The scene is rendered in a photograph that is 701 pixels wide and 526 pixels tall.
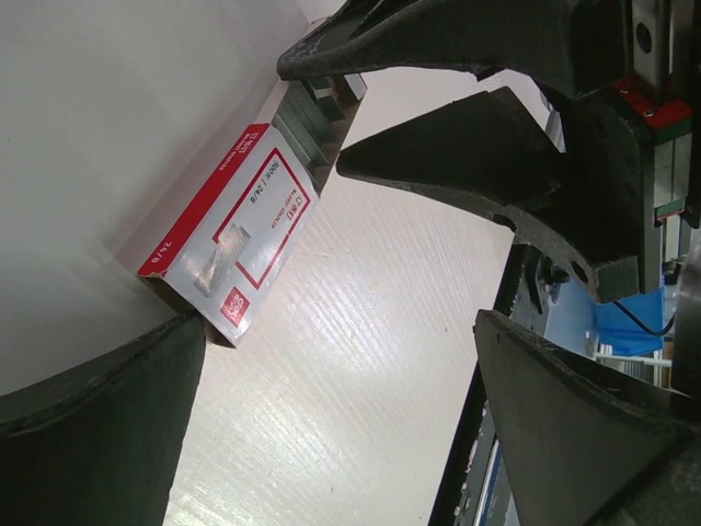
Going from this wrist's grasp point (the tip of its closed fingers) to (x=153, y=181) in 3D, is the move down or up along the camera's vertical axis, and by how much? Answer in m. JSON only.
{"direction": "up", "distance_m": 0.043}

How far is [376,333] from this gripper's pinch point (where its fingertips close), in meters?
0.103

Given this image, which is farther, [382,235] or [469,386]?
[469,386]

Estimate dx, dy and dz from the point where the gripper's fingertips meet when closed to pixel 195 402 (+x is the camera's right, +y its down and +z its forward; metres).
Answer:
(-0.047, 0.027, 0.005)

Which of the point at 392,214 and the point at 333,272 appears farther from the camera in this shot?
the point at 392,214

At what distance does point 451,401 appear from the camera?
1.106 feet

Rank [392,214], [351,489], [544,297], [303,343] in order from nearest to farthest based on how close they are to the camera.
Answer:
[303,343] → [351,489] → [392,214] → [544,297]

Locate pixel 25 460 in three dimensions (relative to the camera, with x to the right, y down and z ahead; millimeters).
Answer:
(-46, 28, 65)

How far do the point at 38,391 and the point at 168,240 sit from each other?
6.3 centimetres

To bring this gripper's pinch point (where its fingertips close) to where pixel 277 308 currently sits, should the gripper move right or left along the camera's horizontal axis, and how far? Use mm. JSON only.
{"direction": "left", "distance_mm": 25}

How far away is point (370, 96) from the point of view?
9.52 inches

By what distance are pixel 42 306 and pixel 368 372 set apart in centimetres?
16.1

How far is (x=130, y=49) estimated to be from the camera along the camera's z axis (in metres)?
0.135

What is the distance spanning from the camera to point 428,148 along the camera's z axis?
0.593ft

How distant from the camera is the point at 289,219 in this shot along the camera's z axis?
0.173 m

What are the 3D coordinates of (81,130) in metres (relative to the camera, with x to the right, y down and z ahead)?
(-0.071, -0.035, 0.123)

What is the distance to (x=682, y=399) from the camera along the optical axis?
0.078 m

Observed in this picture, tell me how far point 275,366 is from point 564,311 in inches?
22.90

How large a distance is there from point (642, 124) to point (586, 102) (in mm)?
24

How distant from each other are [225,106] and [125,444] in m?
0.114

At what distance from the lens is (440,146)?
7.02 inches

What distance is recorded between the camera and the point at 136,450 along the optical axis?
0.326ft

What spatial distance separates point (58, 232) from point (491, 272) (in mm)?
347

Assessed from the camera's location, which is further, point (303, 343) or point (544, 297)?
point (544, 297)

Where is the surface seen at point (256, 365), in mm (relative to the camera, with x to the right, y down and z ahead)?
(-35, 39, 177)

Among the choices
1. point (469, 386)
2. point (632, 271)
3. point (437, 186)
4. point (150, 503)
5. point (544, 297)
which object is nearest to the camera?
point (150, 503)

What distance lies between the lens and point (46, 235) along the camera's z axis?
11.6 cm
